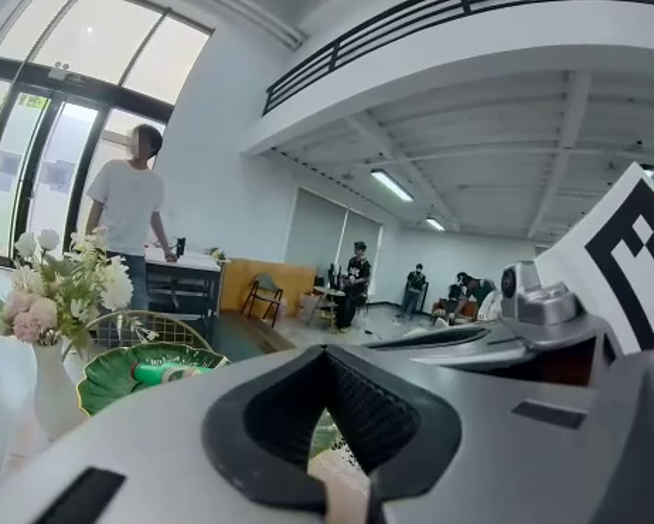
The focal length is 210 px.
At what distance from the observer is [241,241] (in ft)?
10.676

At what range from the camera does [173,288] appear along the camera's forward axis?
1.564 metres

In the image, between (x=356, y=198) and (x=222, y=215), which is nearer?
(x=222, y=215)

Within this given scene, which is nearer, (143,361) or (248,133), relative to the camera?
(143,361)

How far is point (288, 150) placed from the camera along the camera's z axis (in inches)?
131.07

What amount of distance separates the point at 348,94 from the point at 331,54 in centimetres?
118.6

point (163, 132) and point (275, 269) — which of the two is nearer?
point (163, 132)

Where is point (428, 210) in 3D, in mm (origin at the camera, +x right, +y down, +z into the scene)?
(2382, -1182, 4666)

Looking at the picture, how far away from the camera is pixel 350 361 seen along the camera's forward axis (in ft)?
0.301

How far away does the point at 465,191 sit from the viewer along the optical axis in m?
3.310

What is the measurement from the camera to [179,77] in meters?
2.128

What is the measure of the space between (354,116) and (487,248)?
465.6 centimetres

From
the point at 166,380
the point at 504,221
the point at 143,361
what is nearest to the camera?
the point at 166,380

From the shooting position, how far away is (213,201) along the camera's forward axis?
2815 millimetres

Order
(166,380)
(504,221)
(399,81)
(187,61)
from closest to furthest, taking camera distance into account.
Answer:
1. (166,380)
2. (399,81)
3. (187,61)
4. (504,221)

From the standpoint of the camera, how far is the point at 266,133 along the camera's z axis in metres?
2.423

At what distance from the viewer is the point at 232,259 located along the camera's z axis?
3.130 metres

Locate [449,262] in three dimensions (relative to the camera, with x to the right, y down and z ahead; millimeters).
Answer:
(3089, 56, 5018)

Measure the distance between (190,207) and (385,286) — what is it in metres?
5.047

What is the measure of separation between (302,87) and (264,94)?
1067mm

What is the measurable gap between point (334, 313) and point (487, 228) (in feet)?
13.969

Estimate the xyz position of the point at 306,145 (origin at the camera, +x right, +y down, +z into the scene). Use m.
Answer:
(-0.311, -1.809, 3.010)

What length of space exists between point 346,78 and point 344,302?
345.9 centimetres
